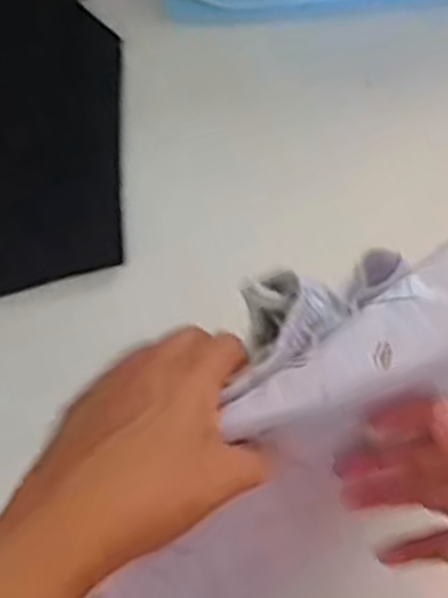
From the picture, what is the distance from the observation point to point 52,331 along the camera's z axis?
0.620 meters

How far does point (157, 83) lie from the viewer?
63.0cm

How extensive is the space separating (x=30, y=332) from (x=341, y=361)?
298 millimetres

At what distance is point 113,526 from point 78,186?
31.7 centimetres

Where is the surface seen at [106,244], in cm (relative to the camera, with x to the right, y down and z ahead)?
(-7.7, -3.6, 58.4)

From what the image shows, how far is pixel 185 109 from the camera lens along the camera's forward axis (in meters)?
0.642

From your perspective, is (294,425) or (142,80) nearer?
(294,425)

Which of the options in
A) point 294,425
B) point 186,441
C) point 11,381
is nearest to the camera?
point 186,441

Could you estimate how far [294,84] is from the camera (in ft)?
2.149

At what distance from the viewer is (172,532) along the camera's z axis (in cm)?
33.7

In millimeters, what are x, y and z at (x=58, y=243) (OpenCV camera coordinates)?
(-109, -37, 585)

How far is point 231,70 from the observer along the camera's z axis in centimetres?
64.4

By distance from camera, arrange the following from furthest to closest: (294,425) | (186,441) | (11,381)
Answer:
1. (11,381)
2. (294,425)
3. (186,441)

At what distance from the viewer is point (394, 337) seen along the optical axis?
0.383 metres

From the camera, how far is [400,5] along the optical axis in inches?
24.96

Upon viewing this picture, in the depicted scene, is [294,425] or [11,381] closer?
[294,425]

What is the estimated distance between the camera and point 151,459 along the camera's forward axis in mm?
336

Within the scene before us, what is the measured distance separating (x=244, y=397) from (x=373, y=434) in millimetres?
119

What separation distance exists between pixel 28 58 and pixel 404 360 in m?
0.369

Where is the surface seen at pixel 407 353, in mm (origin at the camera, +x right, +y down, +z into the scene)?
(78, 23, 384)

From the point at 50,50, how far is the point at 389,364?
14.46 inches

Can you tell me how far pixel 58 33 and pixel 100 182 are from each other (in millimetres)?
119
